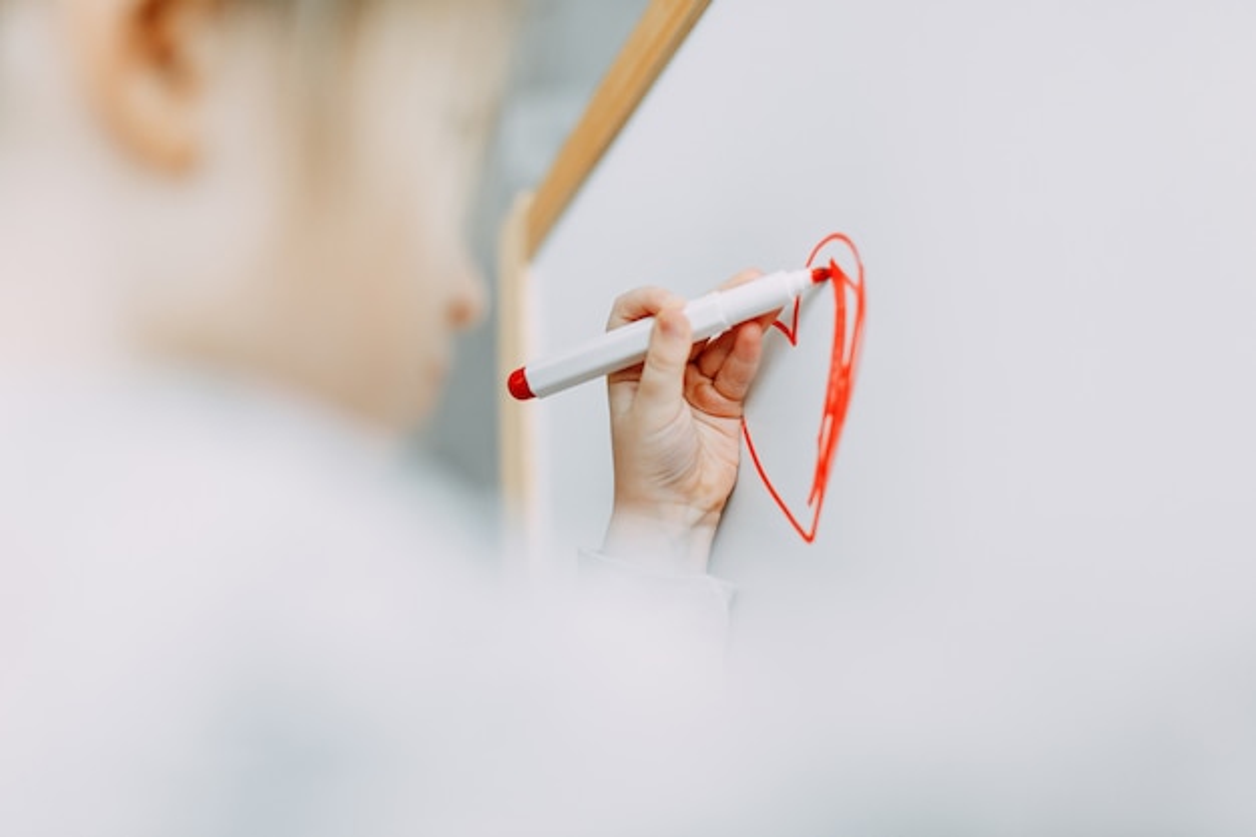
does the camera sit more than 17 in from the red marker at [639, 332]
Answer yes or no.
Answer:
Yes.
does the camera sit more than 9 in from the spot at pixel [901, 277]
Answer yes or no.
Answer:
Yes.
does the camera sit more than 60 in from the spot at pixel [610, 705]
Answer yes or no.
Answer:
No.
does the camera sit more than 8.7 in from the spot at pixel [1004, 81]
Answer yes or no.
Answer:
Yes.
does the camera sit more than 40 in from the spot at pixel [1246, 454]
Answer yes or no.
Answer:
No.
